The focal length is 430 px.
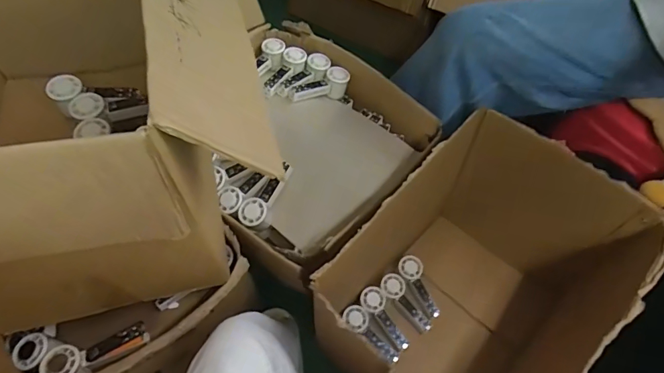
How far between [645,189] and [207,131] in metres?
0.734

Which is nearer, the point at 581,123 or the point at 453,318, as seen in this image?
the point at 581,123

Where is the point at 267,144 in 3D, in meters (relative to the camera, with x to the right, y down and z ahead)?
(-0.072, -0.047, 0.481)

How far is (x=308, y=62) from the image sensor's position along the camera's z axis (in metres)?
1.058

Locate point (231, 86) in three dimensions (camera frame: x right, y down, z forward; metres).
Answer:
(-0.116, -0.116, 0.491)

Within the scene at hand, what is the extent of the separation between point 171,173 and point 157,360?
0.446 meters

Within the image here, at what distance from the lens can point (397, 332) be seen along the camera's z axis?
38.31 inches

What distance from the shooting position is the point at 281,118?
39.78 inches

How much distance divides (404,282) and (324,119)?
1.436 feet

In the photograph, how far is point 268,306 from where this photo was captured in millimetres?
1016

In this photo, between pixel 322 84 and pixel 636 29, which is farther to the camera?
pixel 322 84

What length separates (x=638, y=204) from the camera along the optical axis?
27.73 inches

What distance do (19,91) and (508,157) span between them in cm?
97.2

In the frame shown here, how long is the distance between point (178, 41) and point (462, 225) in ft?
2.779

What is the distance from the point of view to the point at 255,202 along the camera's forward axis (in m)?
0.861

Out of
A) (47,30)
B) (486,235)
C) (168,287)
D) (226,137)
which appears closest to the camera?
(226,137)

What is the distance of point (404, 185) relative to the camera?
72.5 cm

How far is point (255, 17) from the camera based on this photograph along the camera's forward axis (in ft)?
3.748

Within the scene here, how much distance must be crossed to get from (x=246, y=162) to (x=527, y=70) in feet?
2.123

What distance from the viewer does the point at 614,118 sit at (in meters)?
0.806

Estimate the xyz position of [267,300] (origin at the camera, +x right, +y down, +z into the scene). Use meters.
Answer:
(-0.155, 0.271, 1.016)

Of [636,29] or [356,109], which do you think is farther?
[356,109]

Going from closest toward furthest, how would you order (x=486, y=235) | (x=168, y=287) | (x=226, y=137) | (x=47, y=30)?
(x=226, y=137) < (x=168, y=287) < (x=47, y=30) < (x=486, y=235)
